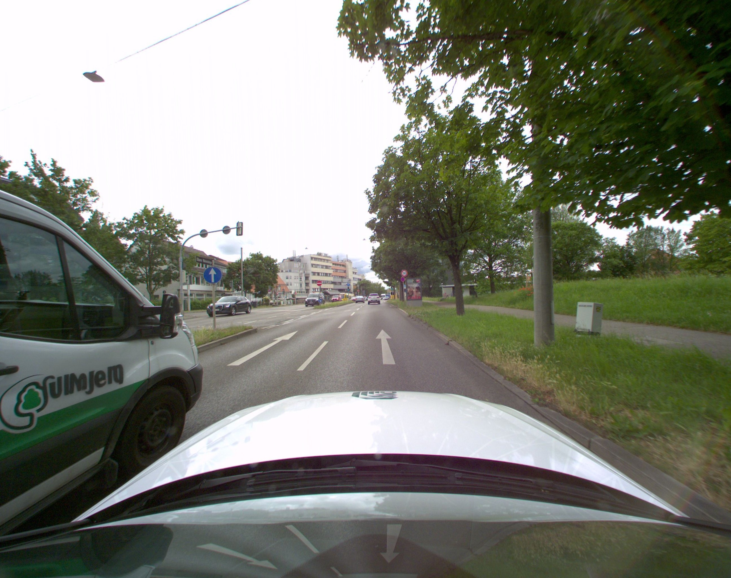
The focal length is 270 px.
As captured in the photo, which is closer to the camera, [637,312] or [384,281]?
[637,312]

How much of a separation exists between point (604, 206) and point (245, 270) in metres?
54.0

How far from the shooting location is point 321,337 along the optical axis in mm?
8934

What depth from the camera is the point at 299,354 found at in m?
6.54

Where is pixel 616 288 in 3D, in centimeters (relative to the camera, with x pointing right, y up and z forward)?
(1104, -7, 1230)

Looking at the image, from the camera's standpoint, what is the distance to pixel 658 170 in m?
2.61

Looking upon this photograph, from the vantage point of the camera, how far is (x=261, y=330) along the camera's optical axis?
35.9 feet

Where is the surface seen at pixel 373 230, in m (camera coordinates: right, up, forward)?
(0.12, 2.57, 12.61)

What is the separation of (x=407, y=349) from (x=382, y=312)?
40.2 ft

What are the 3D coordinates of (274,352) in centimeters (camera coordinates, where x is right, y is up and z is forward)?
(-240, -161, 685)

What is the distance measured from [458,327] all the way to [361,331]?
11.3 feet

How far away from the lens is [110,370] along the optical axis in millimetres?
2028

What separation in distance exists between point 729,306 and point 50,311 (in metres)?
12.7

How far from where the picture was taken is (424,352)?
254 inches

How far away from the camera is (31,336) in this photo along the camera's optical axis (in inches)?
59.6

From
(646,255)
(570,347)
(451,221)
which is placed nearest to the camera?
(570,347)

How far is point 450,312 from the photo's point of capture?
1288cm

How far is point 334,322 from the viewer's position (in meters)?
13.2

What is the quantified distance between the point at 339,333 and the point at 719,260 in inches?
1850

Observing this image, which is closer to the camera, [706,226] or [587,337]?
[587,337]

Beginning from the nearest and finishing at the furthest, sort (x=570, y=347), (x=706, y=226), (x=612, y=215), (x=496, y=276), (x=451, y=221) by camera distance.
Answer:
(x=612, y=215)
(x=570, y=347)
(x=451, y=221)
(x=496, y=276)
(x=706, y=226)

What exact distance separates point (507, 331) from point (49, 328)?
26.0 feet
